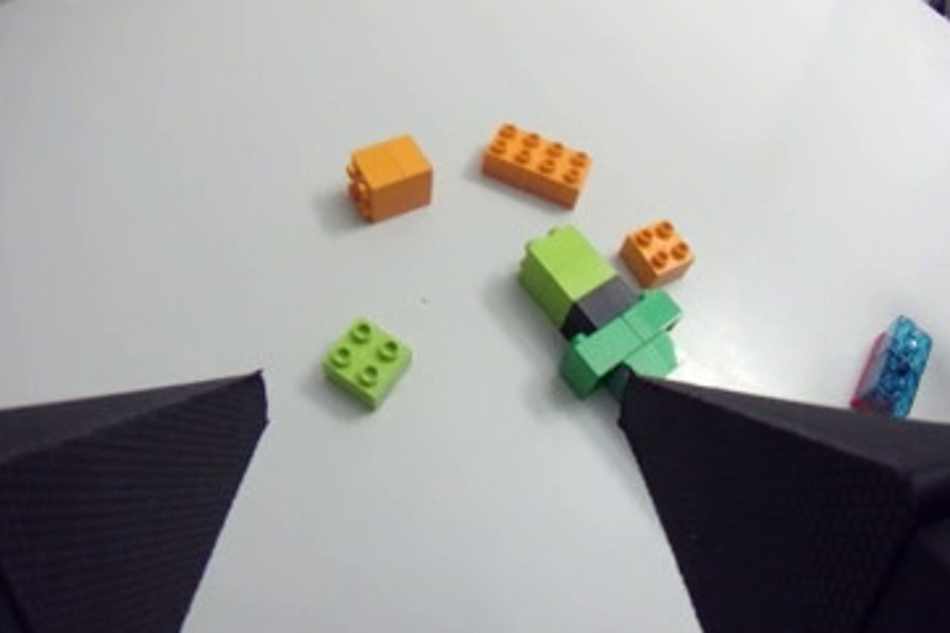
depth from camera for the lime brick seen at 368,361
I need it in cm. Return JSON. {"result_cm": 27.4}
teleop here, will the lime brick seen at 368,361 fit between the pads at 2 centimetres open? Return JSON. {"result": false}
